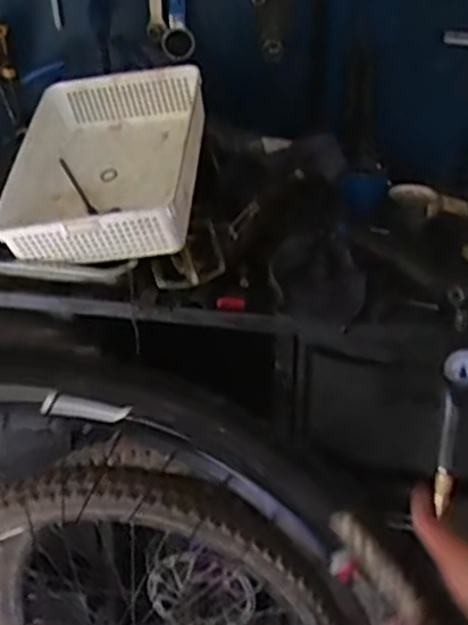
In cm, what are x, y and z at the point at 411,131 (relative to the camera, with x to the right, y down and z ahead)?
(28.1, -28.7, 116.9)

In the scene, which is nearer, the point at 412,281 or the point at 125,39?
the point at 412,281

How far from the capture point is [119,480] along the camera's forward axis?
1.026 m

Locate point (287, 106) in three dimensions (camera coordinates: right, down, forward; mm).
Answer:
(87, -333, 1186)

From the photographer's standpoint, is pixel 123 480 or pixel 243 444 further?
pixel 123 480

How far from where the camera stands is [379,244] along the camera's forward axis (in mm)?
1037

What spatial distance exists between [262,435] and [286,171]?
515 mm

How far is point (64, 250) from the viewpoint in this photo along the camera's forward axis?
3.098ft

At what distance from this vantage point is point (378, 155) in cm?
119.3

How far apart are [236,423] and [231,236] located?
0.340 metres

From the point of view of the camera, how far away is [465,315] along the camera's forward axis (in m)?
0.913

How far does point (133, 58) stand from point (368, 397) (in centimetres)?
63.5

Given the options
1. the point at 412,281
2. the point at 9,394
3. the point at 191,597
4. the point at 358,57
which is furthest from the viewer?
the point at 191,597

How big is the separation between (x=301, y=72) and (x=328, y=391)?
1.635ft

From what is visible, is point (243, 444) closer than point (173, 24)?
Yes

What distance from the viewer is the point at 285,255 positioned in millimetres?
1043

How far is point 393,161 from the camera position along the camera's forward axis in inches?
47.03

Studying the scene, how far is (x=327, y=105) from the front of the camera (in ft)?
3.836

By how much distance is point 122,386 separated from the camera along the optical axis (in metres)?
0.759

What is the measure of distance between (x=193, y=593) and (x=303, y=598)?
26.4 cm

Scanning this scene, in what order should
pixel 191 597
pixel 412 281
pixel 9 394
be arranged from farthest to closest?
pixel 191 597 → pixel 412 281 → pixel 9 394

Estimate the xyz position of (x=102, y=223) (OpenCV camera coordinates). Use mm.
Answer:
(-162, -111, 912)

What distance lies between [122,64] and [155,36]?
0.076 meters
